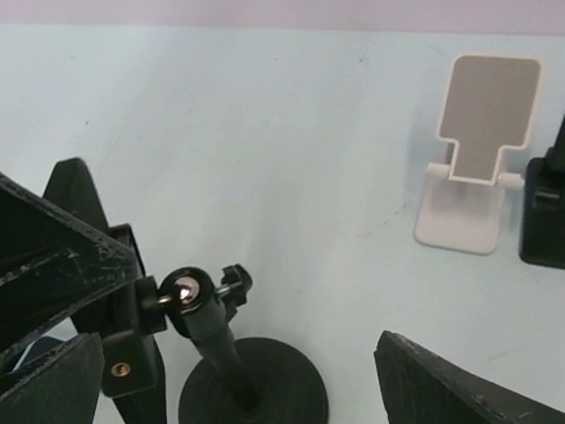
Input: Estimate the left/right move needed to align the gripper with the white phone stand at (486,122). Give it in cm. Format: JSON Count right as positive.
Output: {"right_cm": 18.3}
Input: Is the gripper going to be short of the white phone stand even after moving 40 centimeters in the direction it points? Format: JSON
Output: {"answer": false}
